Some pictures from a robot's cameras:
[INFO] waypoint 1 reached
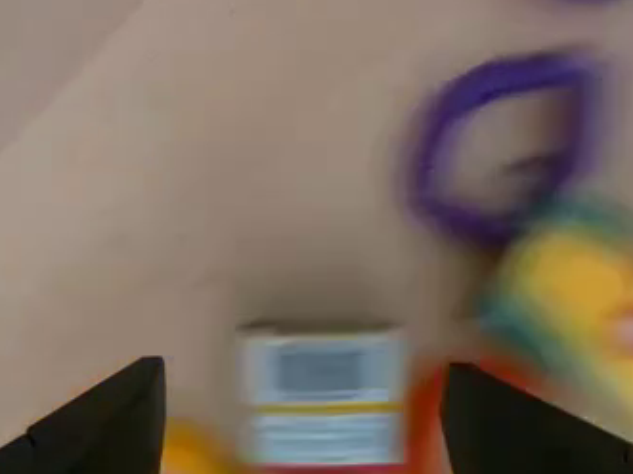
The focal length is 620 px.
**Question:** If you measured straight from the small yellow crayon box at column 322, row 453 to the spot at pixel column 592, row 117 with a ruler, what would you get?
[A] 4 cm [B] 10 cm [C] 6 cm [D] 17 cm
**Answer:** B

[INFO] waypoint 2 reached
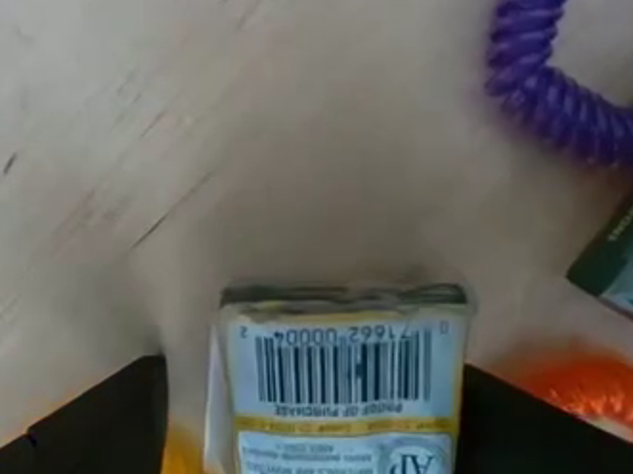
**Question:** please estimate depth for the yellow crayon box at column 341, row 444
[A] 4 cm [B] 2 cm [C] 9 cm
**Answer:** C

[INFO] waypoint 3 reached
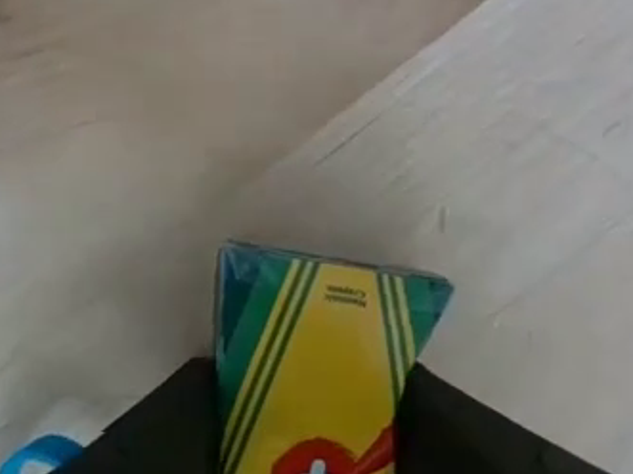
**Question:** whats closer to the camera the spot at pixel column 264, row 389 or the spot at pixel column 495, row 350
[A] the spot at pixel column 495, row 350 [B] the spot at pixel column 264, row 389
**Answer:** B

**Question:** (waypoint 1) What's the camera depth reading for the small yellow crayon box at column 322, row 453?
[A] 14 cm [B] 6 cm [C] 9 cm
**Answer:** A

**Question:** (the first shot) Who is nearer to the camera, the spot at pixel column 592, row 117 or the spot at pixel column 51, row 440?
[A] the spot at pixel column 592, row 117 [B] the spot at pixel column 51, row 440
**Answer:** B

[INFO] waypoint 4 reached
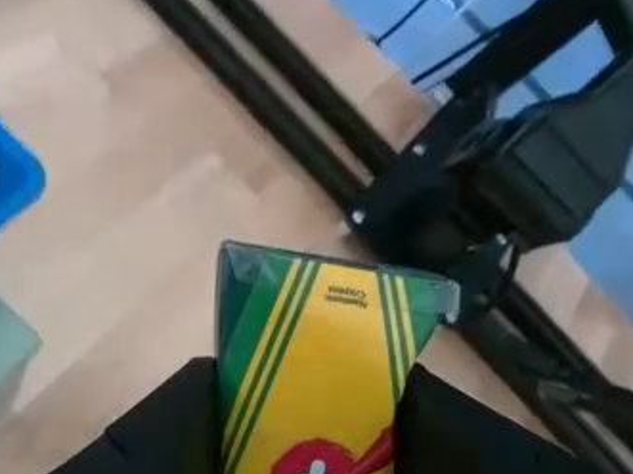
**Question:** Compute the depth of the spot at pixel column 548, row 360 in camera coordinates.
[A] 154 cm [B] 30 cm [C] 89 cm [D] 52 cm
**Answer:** D

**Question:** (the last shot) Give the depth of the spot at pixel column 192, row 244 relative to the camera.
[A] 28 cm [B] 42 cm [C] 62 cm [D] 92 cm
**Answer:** B

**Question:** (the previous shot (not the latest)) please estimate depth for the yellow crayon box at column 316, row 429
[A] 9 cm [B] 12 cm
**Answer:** A

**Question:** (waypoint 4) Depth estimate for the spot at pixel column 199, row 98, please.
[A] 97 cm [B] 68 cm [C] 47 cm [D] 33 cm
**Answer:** C

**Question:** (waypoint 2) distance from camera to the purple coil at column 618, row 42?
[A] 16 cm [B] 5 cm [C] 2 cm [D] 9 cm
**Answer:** D

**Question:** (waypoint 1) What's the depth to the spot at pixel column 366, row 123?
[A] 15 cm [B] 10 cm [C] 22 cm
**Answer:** A

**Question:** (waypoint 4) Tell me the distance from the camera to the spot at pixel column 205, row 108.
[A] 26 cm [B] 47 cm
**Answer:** B

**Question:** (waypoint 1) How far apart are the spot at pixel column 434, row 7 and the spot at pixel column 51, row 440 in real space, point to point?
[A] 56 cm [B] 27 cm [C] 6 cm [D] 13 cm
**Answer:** D

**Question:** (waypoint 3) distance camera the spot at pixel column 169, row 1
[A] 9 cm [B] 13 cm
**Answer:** A

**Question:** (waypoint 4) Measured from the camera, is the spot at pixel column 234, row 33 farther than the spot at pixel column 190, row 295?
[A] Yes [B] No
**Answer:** A

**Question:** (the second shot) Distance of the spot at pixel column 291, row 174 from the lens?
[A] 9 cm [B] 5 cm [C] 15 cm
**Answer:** A

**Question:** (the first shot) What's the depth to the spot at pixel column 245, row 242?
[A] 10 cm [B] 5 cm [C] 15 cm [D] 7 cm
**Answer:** C

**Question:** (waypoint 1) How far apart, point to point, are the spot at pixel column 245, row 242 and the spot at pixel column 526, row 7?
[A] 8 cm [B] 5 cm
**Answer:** A

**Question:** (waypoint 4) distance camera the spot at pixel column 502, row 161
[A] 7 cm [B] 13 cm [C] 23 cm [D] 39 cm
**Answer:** D

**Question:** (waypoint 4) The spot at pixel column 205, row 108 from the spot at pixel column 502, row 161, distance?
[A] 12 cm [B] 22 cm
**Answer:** B

